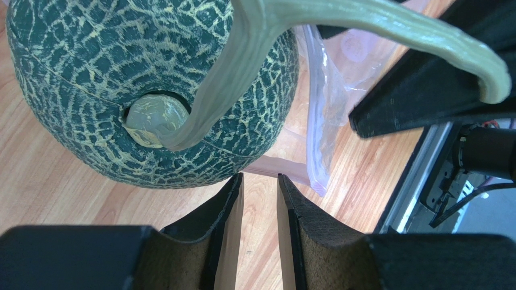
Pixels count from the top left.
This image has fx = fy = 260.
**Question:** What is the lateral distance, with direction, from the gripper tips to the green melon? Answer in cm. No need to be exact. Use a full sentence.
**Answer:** With respect to the gripper tips, the lateral displacement of the green melon is 4 centimeters left.

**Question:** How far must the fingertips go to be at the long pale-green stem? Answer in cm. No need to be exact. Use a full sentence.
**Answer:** The long pale-green stem sits 10 centimeters from the gripper's fingertips.

